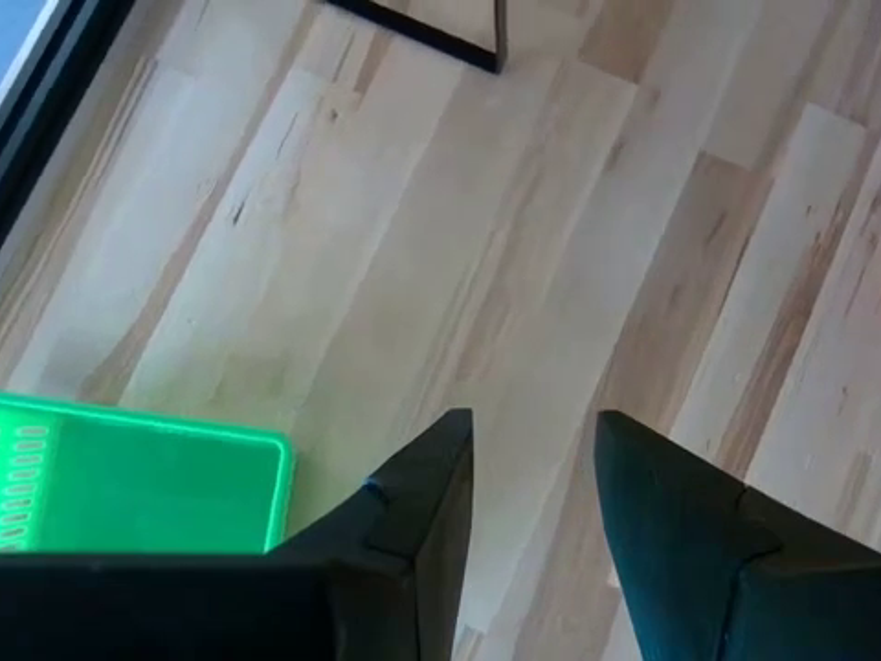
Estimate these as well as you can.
How much left-right adjustment before the fingers are lined up with the green basket at <52, 476> (millimetres)? Reply in plain English.
=> Probably 235 millimeters to the left.
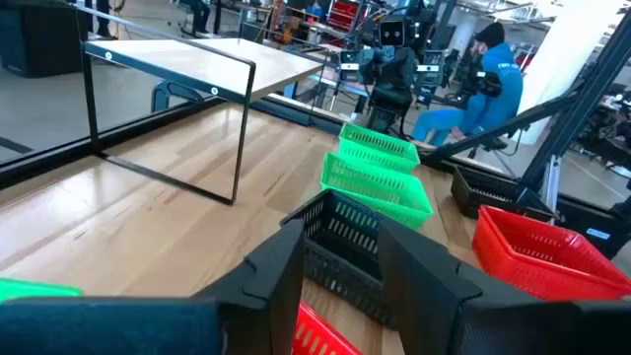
How much left-right adjustment before the fingers are lined up with the green basket at <388, 190> (millimetres)? Reply in plain English.
=> Probably 101 millimeters to the right.
